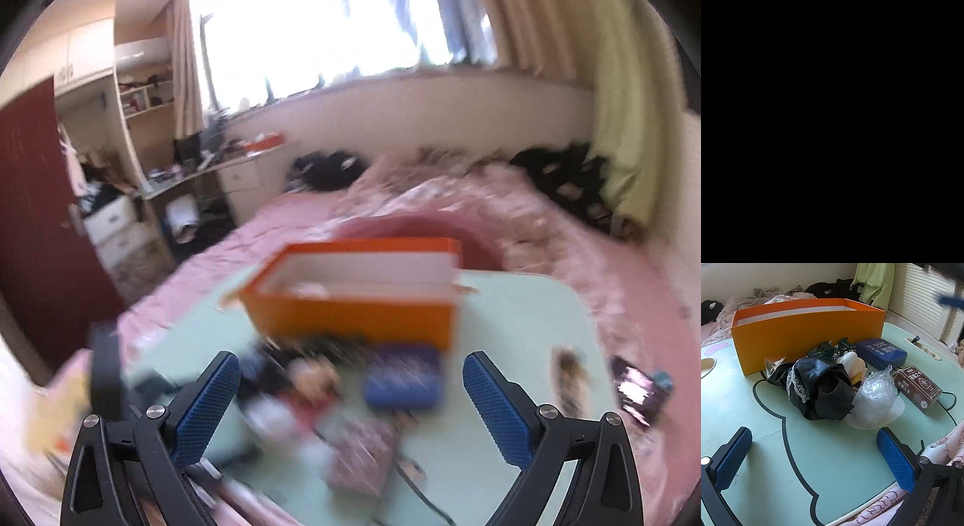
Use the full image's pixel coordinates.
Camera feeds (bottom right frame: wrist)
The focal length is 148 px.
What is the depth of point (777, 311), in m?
0.26
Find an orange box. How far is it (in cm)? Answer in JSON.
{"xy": [805, 331], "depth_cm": 17.2}
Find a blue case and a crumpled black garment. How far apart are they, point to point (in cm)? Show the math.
Blue case: at (881, 353), depth ≈ 18.6 cm
Crumpled black garment: at (824, 389), depth ≈ 10.7 cm
Gap in the image plane ≈ 9.9 cm
Depth gap = 18.6 − 10.7 = 7.9 cm
Straight-line distance = √(gap in the image plane² + depth gap²) = √(9.9² + 7.9²) = 12.7 cm
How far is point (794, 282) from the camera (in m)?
1.14
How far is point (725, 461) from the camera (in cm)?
6.5
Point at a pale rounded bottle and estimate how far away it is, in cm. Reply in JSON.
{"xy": [849, 359], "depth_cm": 14.8}
